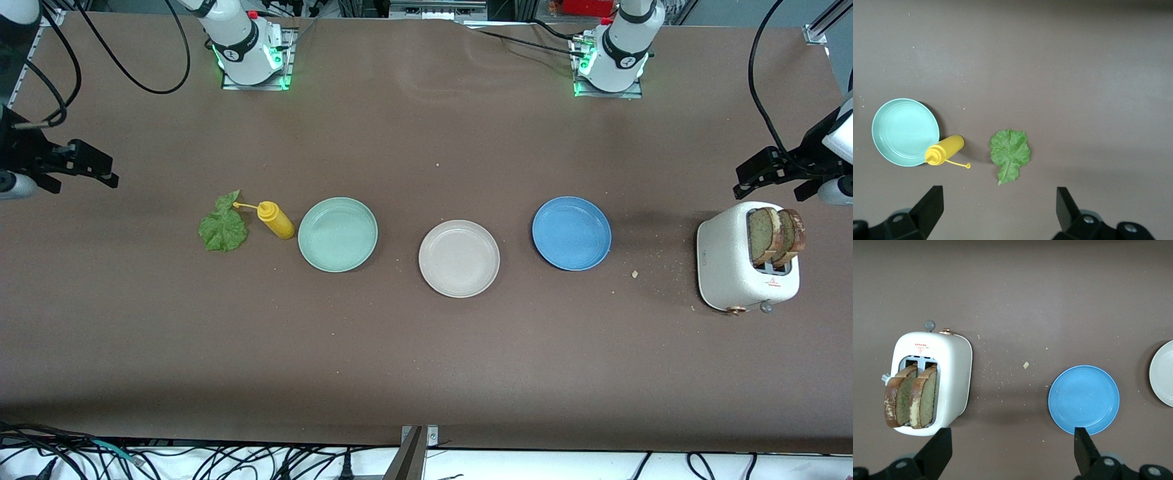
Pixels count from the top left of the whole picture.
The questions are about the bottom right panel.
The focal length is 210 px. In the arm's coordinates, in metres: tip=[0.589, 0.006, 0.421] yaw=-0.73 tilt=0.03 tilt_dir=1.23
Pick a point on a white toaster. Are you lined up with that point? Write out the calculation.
White toaster: at (953, 378)
Spot straight below the gripper: (1025, 366)
Error right in the image: about -0.153 m
Error up in the image: about -0.005 m
Image right, in the arm's axes = (cos(yaw), sin(yaw)) = (cos(-0.73), sin(-0.73)) = (0.745, -0.667)
Image up, in the arm's axes = (-sin(yaw), cos(yaw)) = (0.667, 0.745)
Move = error right * image right + error up * image up = -0.153 * (0.745, -0.667) + (-0.005) * (0.667, 0.745) = (-0.117, 0.098) m
Target = tip + move = (0.589, 0.006) + (-0.117, 0.098) = (0.472, 0.104) m
Length of the move = sqrt((-0.117)^2 + 0.098^2) = 0.153 m
Lined up (within 0.02 m)? 0.153 >= 0.02, so no
